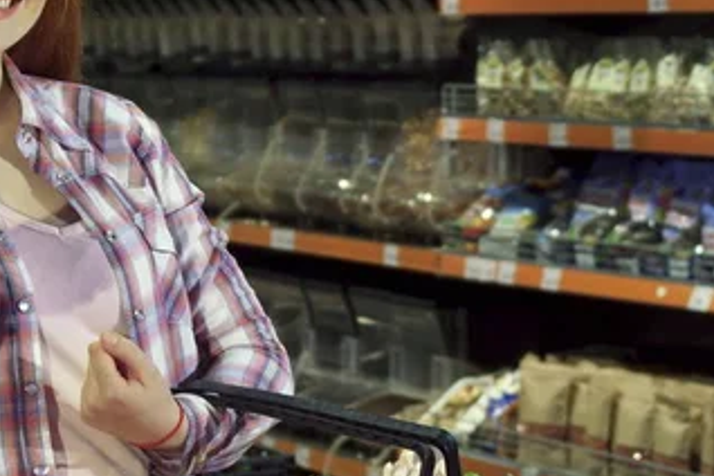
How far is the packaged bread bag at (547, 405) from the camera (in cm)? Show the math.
Edges: (550, 362), (533, 466)
Actual size ≈ 25.3 cm
Size in the image = sqrt((550 - 533)^2 + (466 - 362)^2) = 105 px
Focal length ≈ 1900 px
Depth = focal length * actual size / size in the image = 1900 * 25.3 / 105 = 457.8 cm
